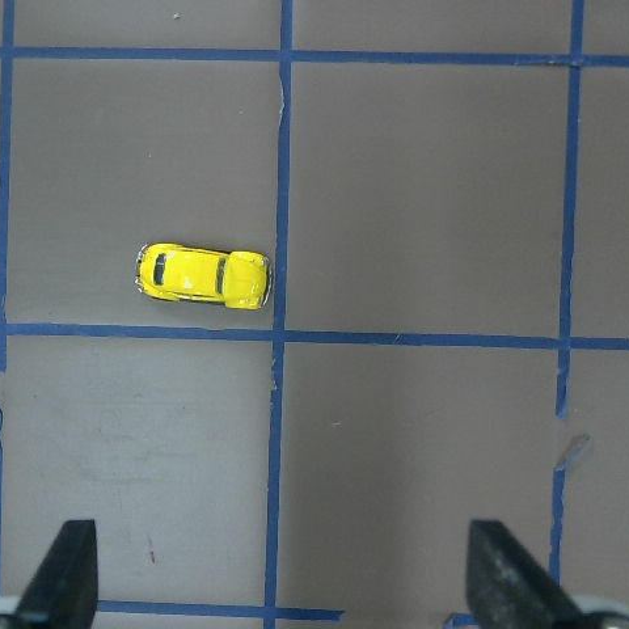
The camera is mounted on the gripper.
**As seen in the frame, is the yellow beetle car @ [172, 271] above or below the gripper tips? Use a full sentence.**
The yellow beetle car @ [172, 271] appears above the gripper tips in the frame.

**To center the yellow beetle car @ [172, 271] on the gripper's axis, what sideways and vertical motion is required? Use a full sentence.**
To line the gripper up with the yellow beetle car @ [172, 271] in its own frame, it should move 6.1 cm left and 5.8 cm up.

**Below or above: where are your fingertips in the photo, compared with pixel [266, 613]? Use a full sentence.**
In the photo, the fingertips are above pixel [266, 613].

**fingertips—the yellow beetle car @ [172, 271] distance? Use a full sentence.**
The yellow beetle car @ [172, 271] is located 35.7 cm from the end effector's fingertips.

